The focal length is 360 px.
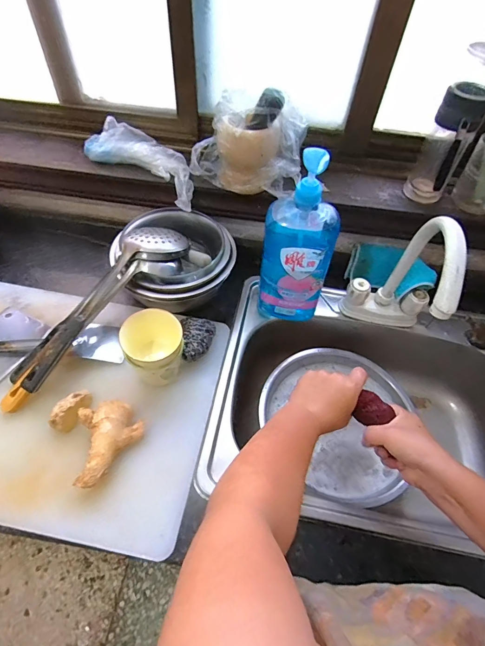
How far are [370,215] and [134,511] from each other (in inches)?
24.08

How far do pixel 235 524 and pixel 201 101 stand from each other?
694 mm

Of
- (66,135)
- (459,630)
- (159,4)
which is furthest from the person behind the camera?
(66,135)

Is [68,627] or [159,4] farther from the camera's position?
[68,627]

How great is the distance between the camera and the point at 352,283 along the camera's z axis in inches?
25.19

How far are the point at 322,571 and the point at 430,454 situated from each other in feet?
0.656

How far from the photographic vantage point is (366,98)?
619mm

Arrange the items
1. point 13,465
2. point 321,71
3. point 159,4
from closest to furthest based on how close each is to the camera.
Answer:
1. point 13,465
2. point 159,4
3. point 321,71

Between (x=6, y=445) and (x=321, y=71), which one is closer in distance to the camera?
(x=6, y=445)

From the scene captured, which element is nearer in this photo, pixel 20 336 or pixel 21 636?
pixel 20 336

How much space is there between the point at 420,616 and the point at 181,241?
1.817 feet

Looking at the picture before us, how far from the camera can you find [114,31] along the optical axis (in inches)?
23.51

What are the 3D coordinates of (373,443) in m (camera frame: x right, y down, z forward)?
(0.158, 0.146, 0.432)

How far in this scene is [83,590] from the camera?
3.361 feet

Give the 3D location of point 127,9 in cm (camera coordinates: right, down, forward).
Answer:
(-18.1, -49.8, 56.7)

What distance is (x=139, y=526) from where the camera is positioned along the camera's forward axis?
445mm

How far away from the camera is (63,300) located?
2.135ft

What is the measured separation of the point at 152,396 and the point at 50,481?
0.564ft

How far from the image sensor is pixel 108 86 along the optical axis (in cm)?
66.4

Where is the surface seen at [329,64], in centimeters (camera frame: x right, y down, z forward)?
(15.1, -45.2, 62.5)

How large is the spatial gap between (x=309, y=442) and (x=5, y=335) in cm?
50.5

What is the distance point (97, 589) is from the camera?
3.380 feet

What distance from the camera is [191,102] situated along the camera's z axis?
0.657 m
